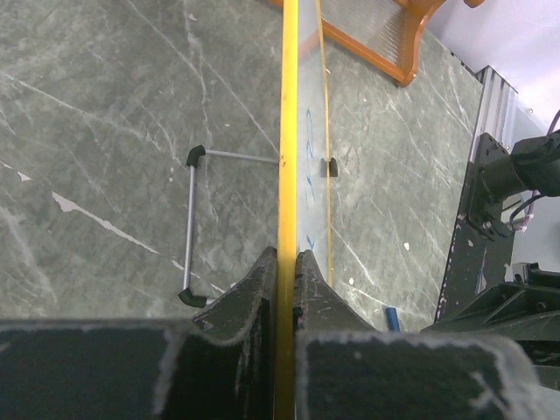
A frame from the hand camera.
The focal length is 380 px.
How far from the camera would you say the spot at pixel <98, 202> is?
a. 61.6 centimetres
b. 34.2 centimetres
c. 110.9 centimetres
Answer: b
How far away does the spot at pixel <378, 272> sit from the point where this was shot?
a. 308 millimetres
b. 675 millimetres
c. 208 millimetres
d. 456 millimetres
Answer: d
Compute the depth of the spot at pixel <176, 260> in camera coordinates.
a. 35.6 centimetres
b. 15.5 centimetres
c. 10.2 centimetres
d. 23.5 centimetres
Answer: a
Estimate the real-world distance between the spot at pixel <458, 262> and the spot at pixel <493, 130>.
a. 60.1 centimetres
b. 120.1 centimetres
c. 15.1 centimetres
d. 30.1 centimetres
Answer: d
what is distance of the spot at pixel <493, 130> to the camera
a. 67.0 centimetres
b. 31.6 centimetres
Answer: a
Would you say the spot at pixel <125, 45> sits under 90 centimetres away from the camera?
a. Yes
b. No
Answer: a
